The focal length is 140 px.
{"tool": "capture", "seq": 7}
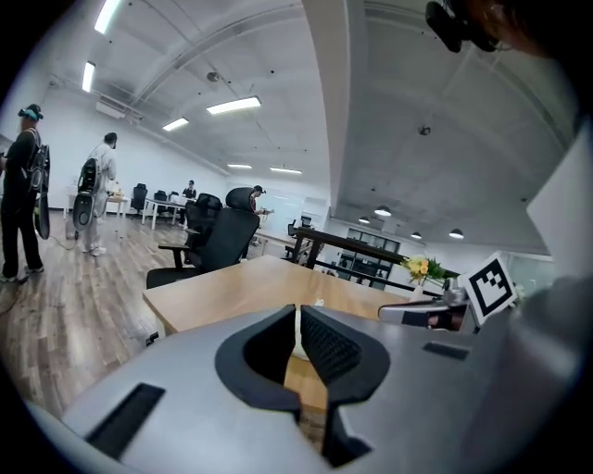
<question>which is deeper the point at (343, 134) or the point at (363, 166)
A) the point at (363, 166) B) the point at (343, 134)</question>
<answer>A</answer>
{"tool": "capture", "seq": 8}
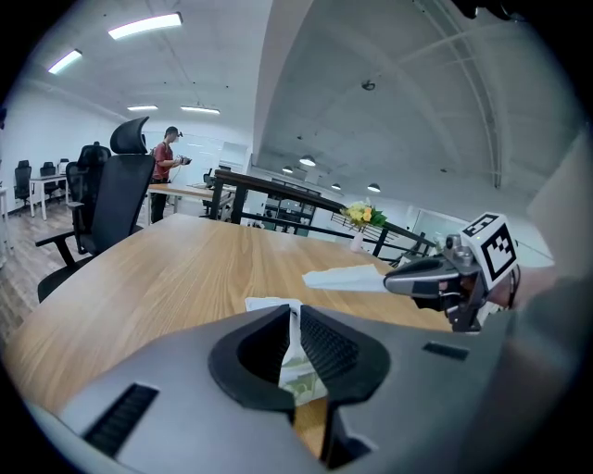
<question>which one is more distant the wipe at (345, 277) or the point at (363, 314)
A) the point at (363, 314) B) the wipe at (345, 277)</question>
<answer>A</answer>
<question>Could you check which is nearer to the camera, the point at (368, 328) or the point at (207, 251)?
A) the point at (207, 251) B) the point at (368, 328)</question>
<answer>B</answer>
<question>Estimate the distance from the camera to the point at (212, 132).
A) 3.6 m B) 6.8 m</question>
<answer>A</answer>
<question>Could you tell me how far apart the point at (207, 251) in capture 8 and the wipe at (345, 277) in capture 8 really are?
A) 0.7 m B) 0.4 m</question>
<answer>B</answer>
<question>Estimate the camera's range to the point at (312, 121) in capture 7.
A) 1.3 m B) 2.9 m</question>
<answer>B</answer>
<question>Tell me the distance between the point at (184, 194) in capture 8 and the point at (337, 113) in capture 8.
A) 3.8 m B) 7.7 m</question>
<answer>A</answer>
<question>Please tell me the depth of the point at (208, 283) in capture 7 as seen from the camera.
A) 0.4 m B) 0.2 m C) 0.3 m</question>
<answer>A</answer>
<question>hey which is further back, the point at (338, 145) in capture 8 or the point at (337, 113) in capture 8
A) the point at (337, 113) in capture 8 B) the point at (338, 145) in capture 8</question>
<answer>B</answer>
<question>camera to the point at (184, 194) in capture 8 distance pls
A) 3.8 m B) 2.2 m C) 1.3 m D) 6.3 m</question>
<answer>C</answer>
